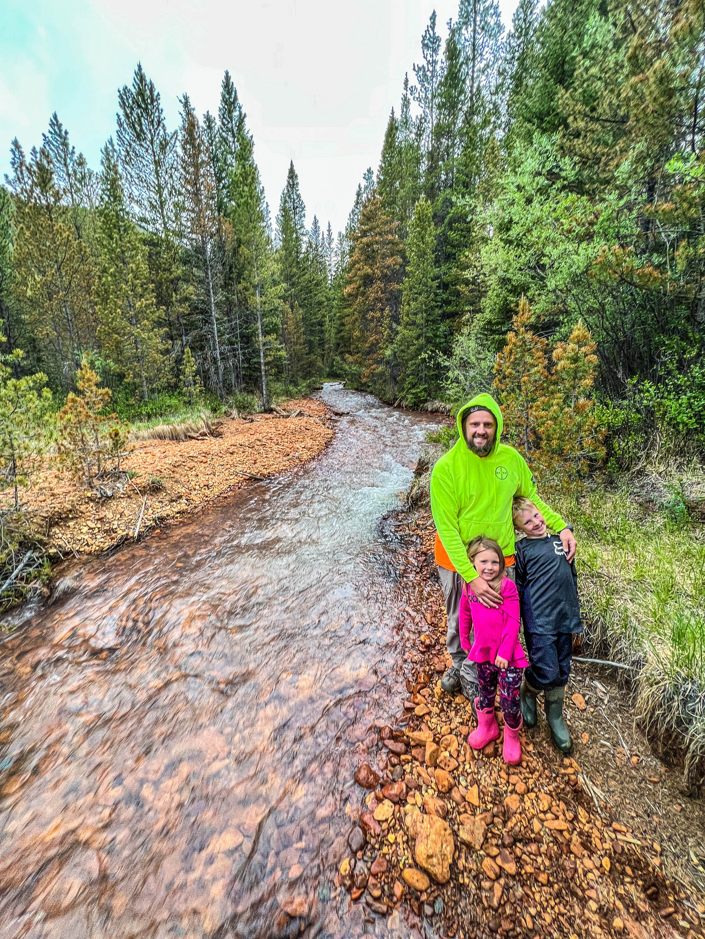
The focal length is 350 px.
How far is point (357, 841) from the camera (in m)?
1.867
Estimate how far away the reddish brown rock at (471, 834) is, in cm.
182.2
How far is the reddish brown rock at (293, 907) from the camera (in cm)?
167.0
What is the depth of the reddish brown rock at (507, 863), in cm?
170.1
